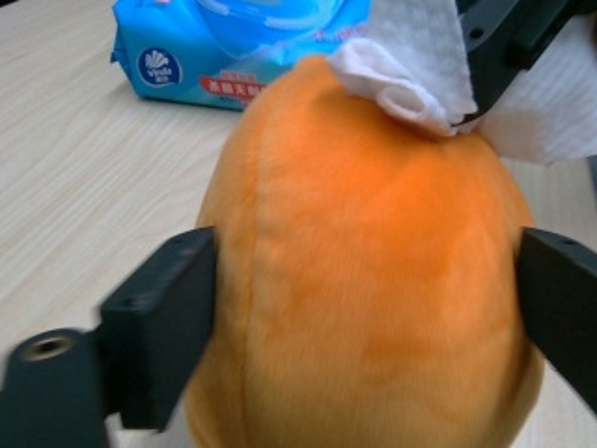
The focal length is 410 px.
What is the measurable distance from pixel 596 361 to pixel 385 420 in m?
0.038

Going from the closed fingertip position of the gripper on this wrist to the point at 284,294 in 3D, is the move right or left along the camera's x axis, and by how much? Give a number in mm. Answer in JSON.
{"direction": "left", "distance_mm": 21}

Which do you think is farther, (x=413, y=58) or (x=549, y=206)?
(x=549, y=206)

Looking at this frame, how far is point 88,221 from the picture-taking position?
0.240 m

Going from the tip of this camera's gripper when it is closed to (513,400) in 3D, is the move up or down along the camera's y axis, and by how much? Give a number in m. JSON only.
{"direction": "down", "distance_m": 0.030}

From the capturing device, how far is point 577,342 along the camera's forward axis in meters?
0.069

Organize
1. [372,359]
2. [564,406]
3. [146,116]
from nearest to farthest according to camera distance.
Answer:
[372,359] < [564,406] < [146,116]

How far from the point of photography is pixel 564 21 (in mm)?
90

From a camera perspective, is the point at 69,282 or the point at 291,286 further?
the point at 69,282

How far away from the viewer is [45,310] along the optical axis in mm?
200

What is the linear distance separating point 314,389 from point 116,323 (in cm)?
3.5

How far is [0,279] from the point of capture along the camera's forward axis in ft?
0.702

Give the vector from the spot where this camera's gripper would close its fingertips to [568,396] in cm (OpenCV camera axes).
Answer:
(9.4, 6.4, 4.7)

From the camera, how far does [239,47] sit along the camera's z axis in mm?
275

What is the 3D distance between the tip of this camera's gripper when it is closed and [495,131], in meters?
0.057

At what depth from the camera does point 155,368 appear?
6.5cm

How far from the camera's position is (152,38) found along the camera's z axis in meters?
0.287

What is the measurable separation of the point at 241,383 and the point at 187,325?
1.5 cm

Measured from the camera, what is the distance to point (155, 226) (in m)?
0.235

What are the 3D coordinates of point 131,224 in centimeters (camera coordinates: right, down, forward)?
(-9.4, 0.1, 23.7)

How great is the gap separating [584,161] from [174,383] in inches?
11.93

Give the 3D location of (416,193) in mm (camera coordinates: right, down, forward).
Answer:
(24, -6, 81)

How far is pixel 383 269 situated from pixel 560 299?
0.035 meters

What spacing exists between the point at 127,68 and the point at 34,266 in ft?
0.539

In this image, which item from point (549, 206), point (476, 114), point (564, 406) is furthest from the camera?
point (549, 206)

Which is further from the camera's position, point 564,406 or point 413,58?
point 564,406

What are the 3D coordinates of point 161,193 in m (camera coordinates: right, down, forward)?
(-0.083, -0.019, 0.255)
